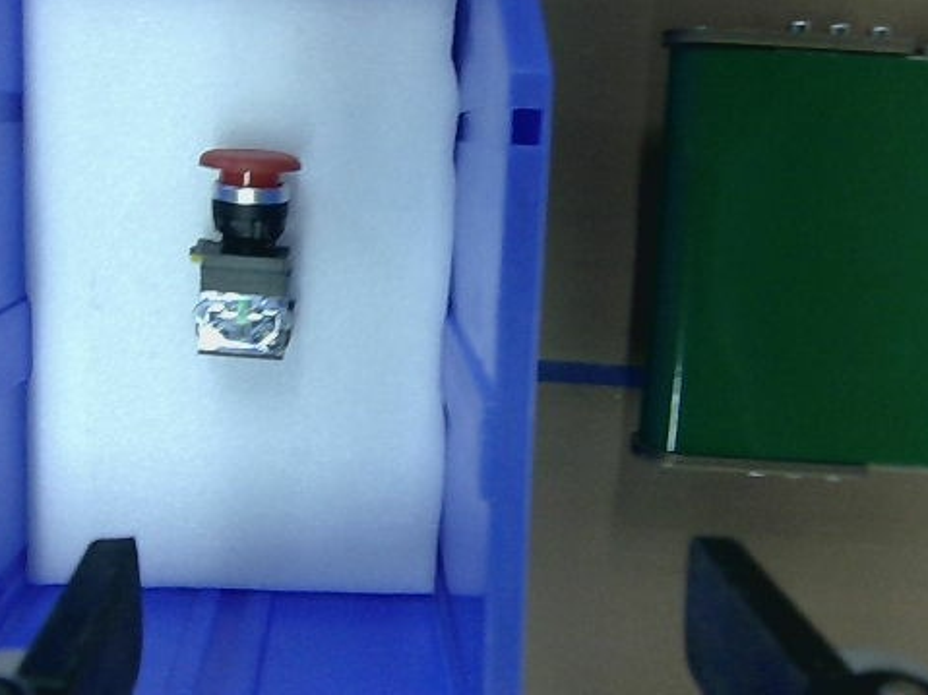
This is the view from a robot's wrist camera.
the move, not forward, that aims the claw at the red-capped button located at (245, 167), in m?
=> left by 0.053; up by 0.062
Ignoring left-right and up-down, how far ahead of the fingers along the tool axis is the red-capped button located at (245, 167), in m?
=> 0.176
